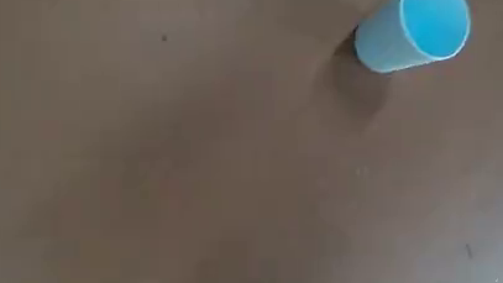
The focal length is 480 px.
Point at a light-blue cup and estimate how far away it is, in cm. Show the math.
Location: (420, 27)
Edges: (389, 1), (441, 59)
Span in the image = √((441 − 389)² + (59 − 1)²) = 78 px
Real span ≈ 6.8 cm
Depth = focal length × real span ÷ span in the image = 480 × 6.8 ÷ 78 = 41.8 cm
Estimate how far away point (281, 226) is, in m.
0.447
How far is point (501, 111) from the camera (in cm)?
56.1
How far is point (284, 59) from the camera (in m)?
0.450
